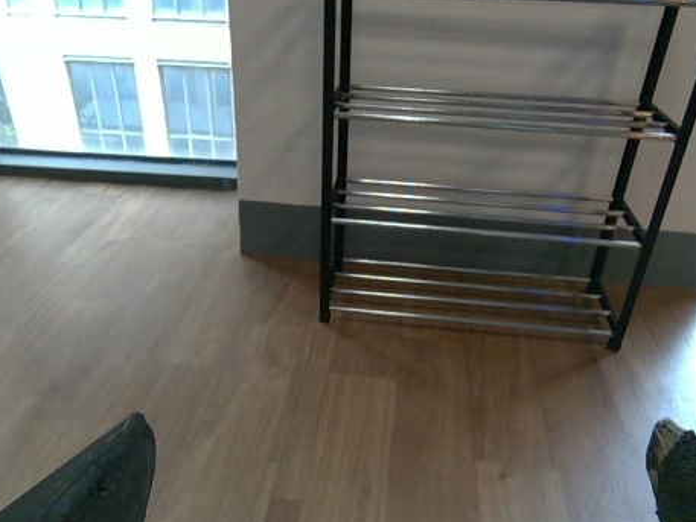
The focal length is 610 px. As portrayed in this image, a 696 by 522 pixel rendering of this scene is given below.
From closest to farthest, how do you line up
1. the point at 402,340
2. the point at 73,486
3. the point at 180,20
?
the point at 73,486 < the point at 402,340 < the point at 180,20

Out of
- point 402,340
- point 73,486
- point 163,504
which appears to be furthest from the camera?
point 402,340

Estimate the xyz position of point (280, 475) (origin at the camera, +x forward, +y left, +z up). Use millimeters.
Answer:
(716, 81, -259)

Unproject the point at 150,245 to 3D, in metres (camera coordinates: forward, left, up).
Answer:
(1.247, 0.406, 0.030)

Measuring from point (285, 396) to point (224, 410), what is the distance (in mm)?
86

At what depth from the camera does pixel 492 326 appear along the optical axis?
0.989 meters

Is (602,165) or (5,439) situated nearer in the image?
(5,439)

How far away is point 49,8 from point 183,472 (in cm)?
149.3

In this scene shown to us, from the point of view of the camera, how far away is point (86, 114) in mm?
1830

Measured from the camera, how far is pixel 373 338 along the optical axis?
3.147ft

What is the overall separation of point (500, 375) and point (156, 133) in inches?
53.20

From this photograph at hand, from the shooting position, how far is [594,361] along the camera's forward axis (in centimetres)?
91.4

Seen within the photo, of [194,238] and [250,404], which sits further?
[194,238]

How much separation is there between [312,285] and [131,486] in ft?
3.349

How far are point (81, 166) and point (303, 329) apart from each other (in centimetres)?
93.5

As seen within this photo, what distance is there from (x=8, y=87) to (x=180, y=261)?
1018 mm

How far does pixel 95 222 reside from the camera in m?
1.341

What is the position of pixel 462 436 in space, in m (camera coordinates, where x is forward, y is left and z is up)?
(0.779, -0.149, -0.228)

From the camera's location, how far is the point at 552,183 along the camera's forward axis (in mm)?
1175

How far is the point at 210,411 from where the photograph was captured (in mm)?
810

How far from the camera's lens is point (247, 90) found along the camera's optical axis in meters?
1.114

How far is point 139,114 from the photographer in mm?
1815

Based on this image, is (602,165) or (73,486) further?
(602,165)
